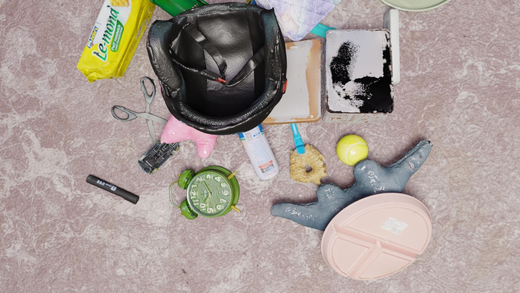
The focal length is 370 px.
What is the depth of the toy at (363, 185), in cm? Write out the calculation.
Edge pixels: (276, 216), (430, 141)
Physical span ≈ 35.4 cm
Span in the image = √((430 - 276)² + (216 - 141)²) = 171 px
Depth = focal length · physical span / span in the image = 370 · 35.4 / 171 = 76.6 cm
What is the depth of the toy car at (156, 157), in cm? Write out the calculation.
Edge pixels: (145, 172), (177, 142)
Physical span ≈ 10.0 cm
Span in the image = √((177 - 145)² + (172 - 142)²) = 44 px
Depth = focal length · physical span / span in the image = 370 · 10.0 / 44 = 84.1 cm
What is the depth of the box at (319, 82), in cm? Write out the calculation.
Edge pixels: (269, 114), (388, 114)
Physical span ≈ 24.0 cm
Span in the image = 388 - 269 = 119 px
Depth = focal length · physical span / span in the image = 370 · 24.0 / 119 = 74.6 cm
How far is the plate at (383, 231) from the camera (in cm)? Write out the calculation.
Edge pixels: (322, 236), (430, 236)
Physical span ≈ 21.7 cm
Span in the image = 430 - 322 = 108 px
Depth = focal length · physical span / span in the image = 370 · 21.7 / 108 = 74.3 cm
